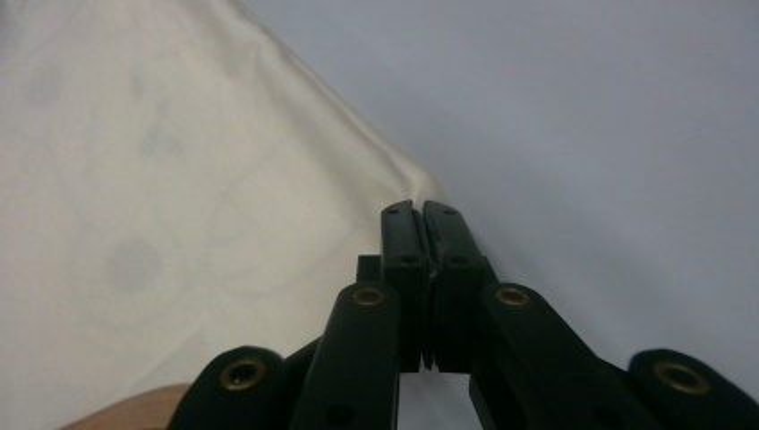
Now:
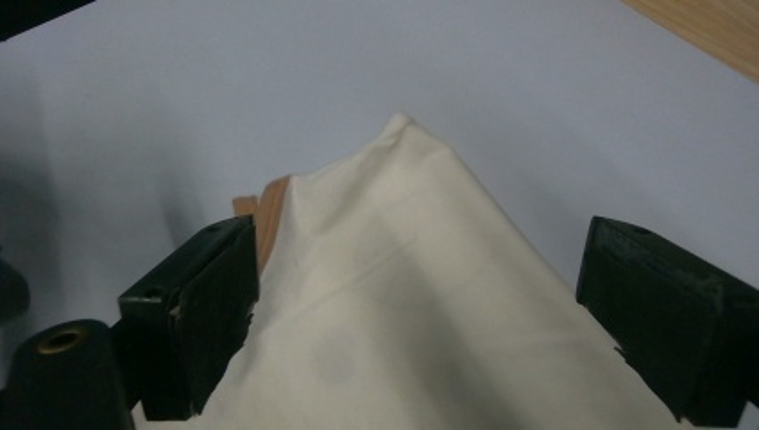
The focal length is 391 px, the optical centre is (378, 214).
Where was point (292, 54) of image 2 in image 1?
out of view
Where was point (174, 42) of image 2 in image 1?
out of view
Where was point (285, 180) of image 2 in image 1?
out of view
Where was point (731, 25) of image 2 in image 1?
out of view
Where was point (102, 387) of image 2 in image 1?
on the gripper
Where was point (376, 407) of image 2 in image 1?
[275, 40]
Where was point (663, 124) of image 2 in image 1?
out of view
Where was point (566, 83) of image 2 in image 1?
out of view
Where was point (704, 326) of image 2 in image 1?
on the gripper
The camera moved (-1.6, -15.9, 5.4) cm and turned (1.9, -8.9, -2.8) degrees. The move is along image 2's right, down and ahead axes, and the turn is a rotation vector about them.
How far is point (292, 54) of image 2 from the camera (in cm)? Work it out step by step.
In image 1: out of view, so can't triangulate
Estimated depth: about 25.4 cm
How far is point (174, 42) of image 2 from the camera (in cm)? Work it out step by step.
In image 1: out of view, so can't triangulate
Estimated depth: about 27.8 cm
